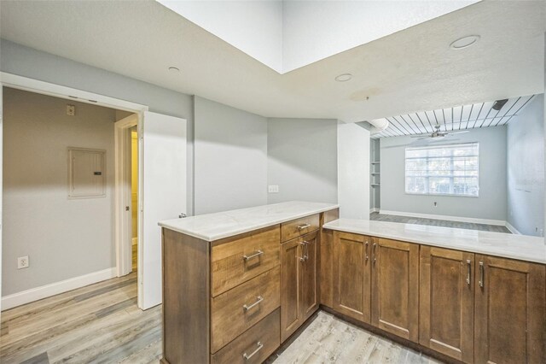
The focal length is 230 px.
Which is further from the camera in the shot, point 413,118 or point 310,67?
point 413,118

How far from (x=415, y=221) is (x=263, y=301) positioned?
678 cm

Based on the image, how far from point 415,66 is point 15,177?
4067 millimetres

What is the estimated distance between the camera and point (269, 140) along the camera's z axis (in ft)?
12.3

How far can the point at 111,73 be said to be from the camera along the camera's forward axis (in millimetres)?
2162

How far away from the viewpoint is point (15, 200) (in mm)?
2477

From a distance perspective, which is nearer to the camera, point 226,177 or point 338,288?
point 338,288

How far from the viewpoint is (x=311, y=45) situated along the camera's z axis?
1862 mm

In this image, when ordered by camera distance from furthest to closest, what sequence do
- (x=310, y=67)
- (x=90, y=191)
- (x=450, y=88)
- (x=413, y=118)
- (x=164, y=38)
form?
(x=413, y=118) → (x=90, y=191) → (x=450, y=88) → (x=310, y=67) → (x=164, y=38)

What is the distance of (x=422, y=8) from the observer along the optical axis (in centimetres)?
138

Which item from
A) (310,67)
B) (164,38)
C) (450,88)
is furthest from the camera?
(450,88)

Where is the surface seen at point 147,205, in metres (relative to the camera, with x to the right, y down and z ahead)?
(-1.29, 0.24, 2.39)

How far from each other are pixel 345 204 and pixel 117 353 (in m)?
3.32

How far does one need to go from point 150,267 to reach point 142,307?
16.7 inches

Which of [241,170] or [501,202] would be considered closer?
[241,170]

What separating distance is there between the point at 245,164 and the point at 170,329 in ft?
7.22

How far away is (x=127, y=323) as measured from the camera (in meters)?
2.22

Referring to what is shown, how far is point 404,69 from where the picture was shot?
2.01 meters

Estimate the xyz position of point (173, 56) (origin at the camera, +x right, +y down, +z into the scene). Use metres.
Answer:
(-0.79, -0.99, 1.86)

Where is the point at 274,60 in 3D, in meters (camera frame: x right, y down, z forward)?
(0.01, -1.05, 2.01)

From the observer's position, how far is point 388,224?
7.52ft

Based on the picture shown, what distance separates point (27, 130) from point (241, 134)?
2.39 metres

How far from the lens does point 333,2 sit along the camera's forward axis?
5.75ft
